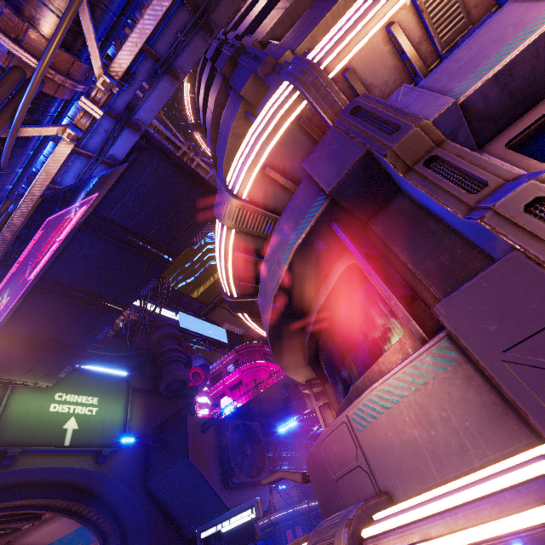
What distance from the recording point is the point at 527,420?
1200mm

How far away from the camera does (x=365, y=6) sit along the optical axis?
335cm

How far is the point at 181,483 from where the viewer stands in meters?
18.6

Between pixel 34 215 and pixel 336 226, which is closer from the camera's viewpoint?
pixel 336 226

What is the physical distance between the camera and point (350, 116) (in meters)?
2.80

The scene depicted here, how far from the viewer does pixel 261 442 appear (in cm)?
2242

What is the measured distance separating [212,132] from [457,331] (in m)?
9.61

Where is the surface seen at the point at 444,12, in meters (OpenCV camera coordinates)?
(2.06, -3.11, 3.26)

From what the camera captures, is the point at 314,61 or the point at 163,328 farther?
the point at 163,328

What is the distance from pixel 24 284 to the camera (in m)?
9.71

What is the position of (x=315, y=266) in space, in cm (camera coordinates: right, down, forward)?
(53, -8, 335)

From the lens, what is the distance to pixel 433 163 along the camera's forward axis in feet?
7.16

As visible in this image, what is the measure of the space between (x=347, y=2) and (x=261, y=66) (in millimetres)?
2133

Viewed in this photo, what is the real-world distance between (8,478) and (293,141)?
23.8 meters

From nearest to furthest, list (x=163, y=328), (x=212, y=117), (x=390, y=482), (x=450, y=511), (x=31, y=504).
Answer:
(x=450, y=511) < (x=390, y=482) < (x=212, y=117) < (x=31, y=504) < (x=163, y=328)

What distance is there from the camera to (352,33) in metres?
3.41

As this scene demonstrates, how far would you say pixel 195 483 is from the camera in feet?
59.9

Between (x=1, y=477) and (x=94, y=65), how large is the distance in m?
22.1

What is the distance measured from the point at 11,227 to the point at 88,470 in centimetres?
1947

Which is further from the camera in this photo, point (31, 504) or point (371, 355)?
point (31, 504)

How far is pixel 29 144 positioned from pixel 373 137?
634 centimetres

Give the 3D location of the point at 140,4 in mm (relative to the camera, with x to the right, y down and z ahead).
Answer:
(-3104, -6319, 6430)

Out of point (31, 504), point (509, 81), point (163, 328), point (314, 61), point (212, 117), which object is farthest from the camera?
point (163, 328)
